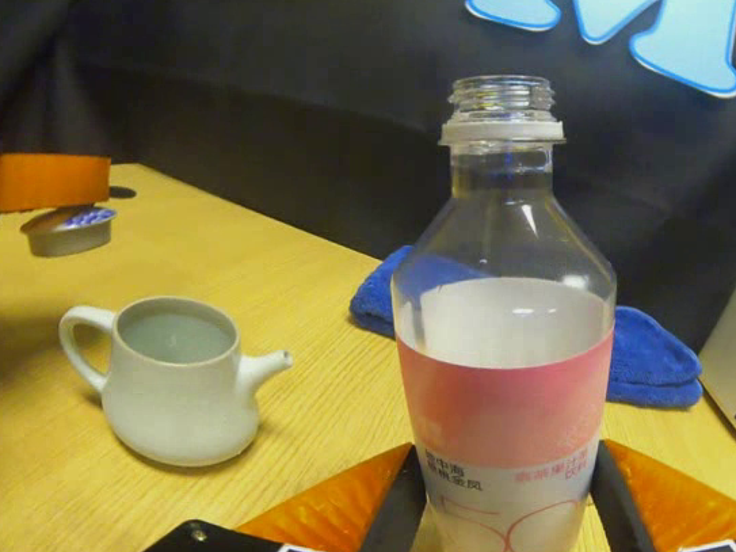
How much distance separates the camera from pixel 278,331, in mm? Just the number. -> 349
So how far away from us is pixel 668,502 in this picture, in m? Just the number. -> 0.075
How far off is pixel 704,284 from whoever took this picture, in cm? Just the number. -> 41.8
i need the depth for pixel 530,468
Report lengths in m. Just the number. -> 0.091
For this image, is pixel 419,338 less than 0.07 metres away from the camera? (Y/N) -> N
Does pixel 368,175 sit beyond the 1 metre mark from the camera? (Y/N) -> N
